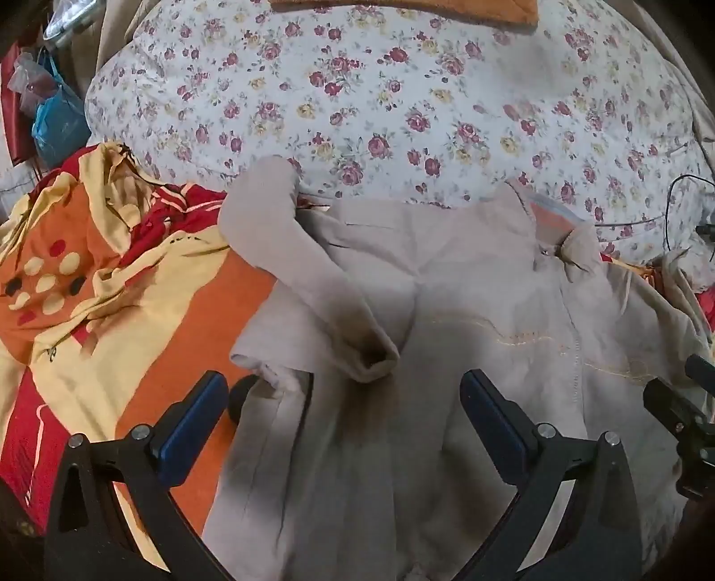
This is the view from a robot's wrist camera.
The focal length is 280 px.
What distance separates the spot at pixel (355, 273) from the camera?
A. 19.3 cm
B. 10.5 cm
A.
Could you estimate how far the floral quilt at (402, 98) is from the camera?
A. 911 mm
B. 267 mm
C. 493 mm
B.
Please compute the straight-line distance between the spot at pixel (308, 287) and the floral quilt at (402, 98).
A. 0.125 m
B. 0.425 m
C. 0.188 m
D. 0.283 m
D.
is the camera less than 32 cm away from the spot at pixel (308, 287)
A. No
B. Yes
B.
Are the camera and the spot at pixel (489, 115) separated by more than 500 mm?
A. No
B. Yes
A.
